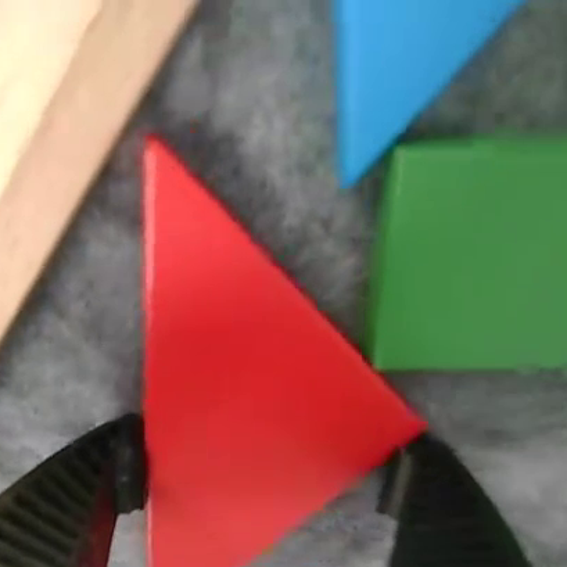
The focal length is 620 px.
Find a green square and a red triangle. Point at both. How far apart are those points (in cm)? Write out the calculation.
Green square: pixel (496, 250), depth ≈ 9.2 cm
Red triangle: pixel (254, 390), depth ≈ 10.4 cm
Difference in the image plane ≈ 4.0 cm
Depth difference = 10.4 − 9.2 = 1.2 cm
Distance = √(difference in the image plane² + depth difference²) = √(4.0² + 1.2²) = 4.2 cm
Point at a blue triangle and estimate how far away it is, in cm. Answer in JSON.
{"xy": [406, 71], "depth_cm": 8.1}
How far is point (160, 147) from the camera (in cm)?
8.8
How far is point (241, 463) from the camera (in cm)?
11.1
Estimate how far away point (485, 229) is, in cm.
9.0
